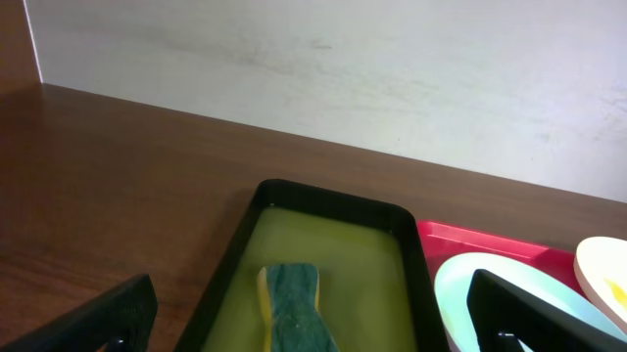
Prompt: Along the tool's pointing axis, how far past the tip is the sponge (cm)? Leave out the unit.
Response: 14.2

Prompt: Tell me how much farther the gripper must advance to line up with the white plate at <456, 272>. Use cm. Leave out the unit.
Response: 19.4

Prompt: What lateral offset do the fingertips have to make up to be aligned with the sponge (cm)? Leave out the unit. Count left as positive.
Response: +2.3

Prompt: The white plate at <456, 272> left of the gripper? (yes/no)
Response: No

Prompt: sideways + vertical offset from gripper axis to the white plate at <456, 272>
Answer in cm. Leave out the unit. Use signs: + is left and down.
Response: [-15.4, +17.4]

